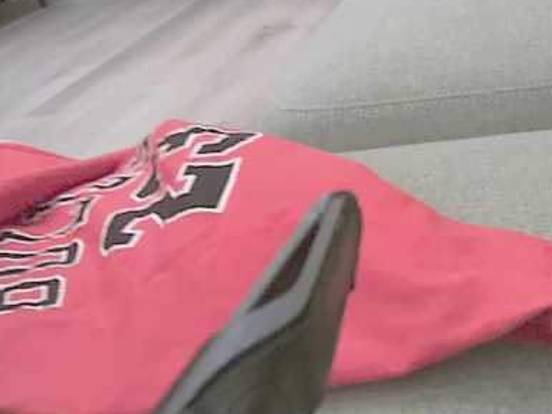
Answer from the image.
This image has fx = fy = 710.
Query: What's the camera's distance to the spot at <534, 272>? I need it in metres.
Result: The camera is 0.237 m from the spot at <534, 272>.
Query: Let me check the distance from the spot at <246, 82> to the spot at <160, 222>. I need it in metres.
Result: About 1.439 m.
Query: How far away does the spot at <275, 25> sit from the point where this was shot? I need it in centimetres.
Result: About 216.4 cm.
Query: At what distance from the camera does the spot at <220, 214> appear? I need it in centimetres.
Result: I'd say 32.4 cm.
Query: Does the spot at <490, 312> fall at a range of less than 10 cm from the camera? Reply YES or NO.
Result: NO
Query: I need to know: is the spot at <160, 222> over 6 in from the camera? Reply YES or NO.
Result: YES
